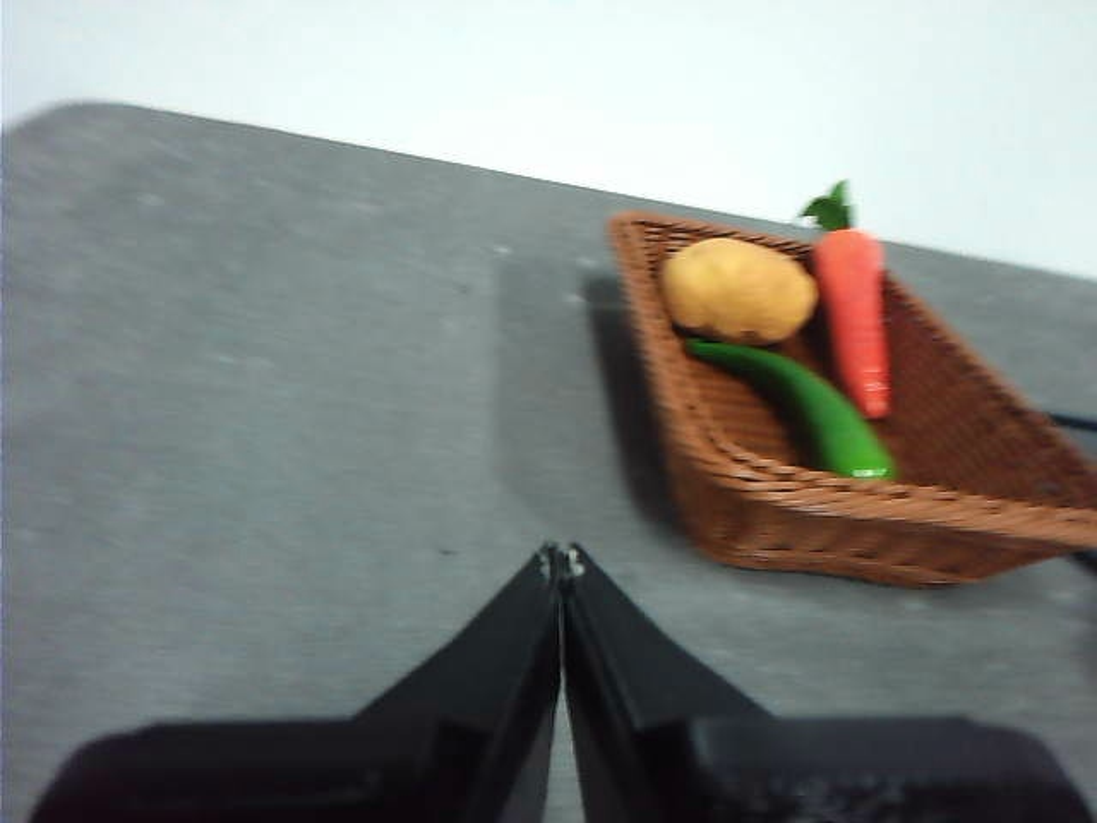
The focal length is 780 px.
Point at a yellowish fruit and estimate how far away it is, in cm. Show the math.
Pixel: (729, 290)
Opposite edges: (662, 275), (812, 308)
Apparent size = √((812 - 662)² + (308 - 275)²) = 154 px
Real size ≈ 9.3 cm
Distance from the camera = focal length · real size / apparent size = 780 · 9.3 / 154 = 47.1 cm
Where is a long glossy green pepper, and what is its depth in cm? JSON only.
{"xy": [844, 441], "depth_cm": 36.0}
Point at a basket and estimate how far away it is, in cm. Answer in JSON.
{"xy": [972, 523], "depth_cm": 28.8}
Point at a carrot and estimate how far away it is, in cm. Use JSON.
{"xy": [847, 256], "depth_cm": 49.3}
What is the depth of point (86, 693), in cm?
22.5
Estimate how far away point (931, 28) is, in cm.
70.6
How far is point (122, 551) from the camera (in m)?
0.269
